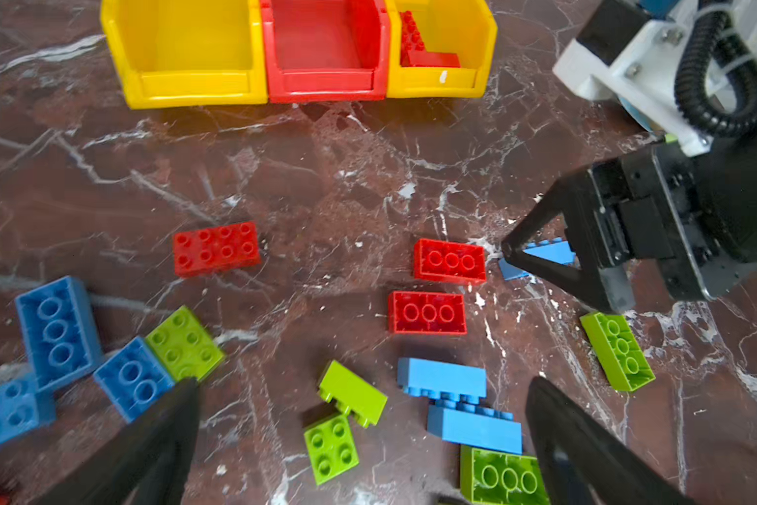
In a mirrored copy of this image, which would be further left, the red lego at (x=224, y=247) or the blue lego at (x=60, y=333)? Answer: the red lego
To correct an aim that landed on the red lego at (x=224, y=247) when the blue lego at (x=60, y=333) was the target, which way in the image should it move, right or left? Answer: left
